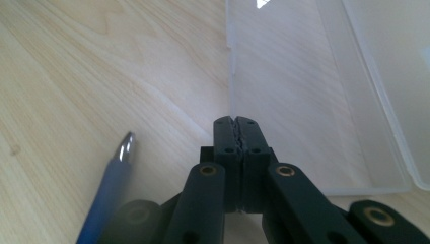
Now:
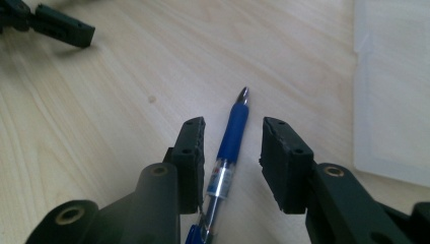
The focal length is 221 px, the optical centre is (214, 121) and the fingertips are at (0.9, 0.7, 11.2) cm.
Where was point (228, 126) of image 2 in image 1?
[97, 195]
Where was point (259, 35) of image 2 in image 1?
[163, 51]
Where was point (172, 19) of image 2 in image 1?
[61, 31]
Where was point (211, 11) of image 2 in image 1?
[110, 19]
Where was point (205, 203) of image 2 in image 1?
out of view
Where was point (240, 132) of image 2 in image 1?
[112, 200]
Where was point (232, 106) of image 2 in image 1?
[108, 162]
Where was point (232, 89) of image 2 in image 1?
[120, 131]
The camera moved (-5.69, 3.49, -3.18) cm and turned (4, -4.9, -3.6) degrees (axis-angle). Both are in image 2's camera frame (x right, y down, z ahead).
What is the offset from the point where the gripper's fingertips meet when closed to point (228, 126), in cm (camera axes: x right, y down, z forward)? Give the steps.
In image 1: (97, 195)
Lens distortion: small
Without the rotation = (97, 195) rotated by (-4, 4.9, 3.6) degrees = (113, 202)
Shift in x = 113 − 228 = -115 px
Pixels from centre = 113 − 214 = -101 px
Depth = (focal length × move right − pixels from centre × move ahead) / shift = (221 × (-5.69) − (-101) × (-3.18)) / (-115) = (-1257.49 − 321.18) / (-115) = -1578.67 / (-115) = 13.7 cm
Right of the camera = (x − centre x) × depth / focal length = (228 − 214) × 13.7 / 221 = 0.9 cm
Down from the camera = (y − centre y) × depth / focal length = (126 − 121) × 13.7 / 221 = 0.3 cm
From the fingertips = (right, down, depth) − fingertips = (0.9, 0.3, 13.7) − (0.9, 0.7, 11.2) = (0.0, -0.4, 2.5) cm
Between the fingers? no
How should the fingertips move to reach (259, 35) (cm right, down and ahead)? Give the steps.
In image 1: (163, 51)
Lens distortion: small
Without the rotation = (163, 51) rotated by (-4, 4.9, 3.6) degrees = (187, 66)
Shift in x = 187 − 259 = -72 px
Pixels from centre = 187 − 214 = -27 px
Depth = (focal length × move right − pixels from centre × move ahead) / shift = (221 × (-5.69) − (-27) × (-3.18)) / (-72) = (-1257.49 − 85.86) / (-72) = -1343.35 / (-72) = 18.7 cm
Right of the camera = (x − centre x) × depth / focal length = (259 − 214) × 18.7 / 221 = 3.8 cm
Down from the camera = (y − centre y) × depth / focal length = (35 − 121) × 18.7 / 221 = -7.3 cm
From the fingertips = (right, down, depth) − fingertips = (3.8, -7.3, 18.7) − (0.9, 0.7, 11.2) = (2.9, -8.0, 7.5) cm
Between the fingers? no
